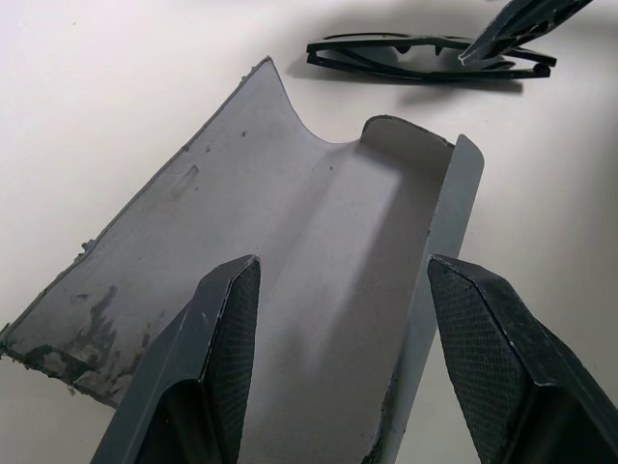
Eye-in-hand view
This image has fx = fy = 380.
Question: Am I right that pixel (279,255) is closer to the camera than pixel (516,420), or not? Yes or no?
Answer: no

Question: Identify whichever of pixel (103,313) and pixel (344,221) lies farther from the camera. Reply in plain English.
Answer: Pixel (344,221) is farther.

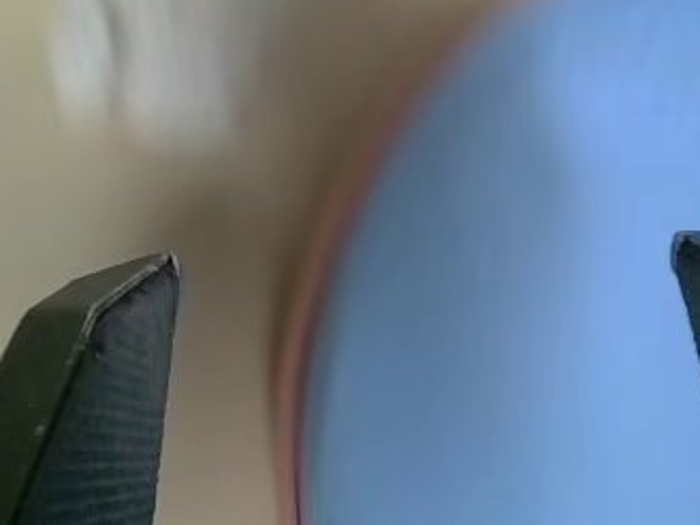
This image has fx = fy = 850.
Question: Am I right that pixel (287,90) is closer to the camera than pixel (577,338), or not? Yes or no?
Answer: yes

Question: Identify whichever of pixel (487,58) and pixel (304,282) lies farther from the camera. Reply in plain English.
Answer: Pixel (487,58) is farther.

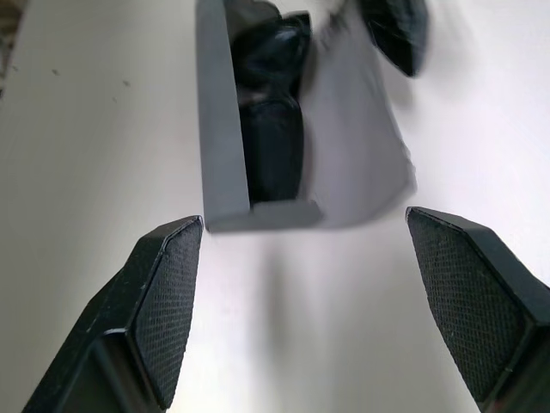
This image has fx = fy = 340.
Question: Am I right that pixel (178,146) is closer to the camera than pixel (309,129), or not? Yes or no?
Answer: yes

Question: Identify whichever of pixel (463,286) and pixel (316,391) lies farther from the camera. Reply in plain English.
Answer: Pixel (316,391) is farther.

